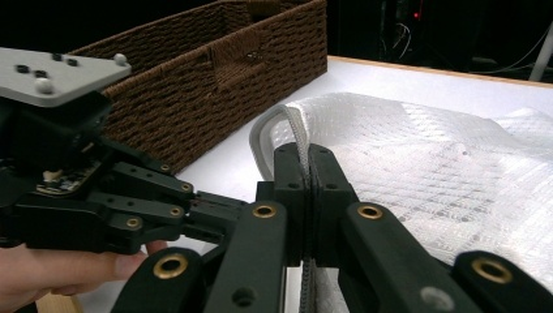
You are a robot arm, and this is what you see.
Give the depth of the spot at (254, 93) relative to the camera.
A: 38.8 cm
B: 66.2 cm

A

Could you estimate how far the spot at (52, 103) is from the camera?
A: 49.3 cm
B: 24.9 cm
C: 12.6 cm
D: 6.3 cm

C

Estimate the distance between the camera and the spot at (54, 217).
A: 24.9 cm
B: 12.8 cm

B

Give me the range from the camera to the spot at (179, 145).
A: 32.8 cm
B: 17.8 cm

A

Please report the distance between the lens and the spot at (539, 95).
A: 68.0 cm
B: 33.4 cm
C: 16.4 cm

B

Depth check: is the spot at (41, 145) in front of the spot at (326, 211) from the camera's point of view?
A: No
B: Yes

A

